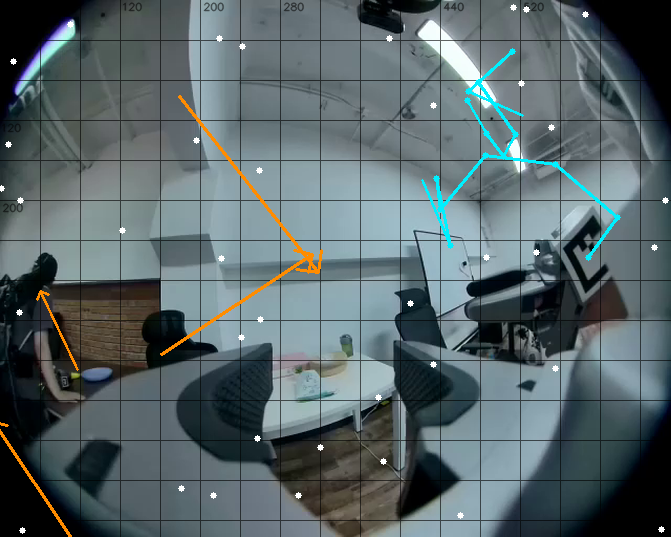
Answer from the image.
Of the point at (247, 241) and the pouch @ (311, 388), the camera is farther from the point at (247, 241).
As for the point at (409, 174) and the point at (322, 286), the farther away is the point at (409, 174).
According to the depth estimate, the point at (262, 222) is 1.05 m from the camera.
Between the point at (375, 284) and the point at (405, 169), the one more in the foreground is the point at (375, 284).
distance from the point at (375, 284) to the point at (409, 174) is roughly 1.79 m
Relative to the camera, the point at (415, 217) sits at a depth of 1.81 m.
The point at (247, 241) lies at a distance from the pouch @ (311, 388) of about 0.95 m.
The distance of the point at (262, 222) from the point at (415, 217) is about 1.73 m.
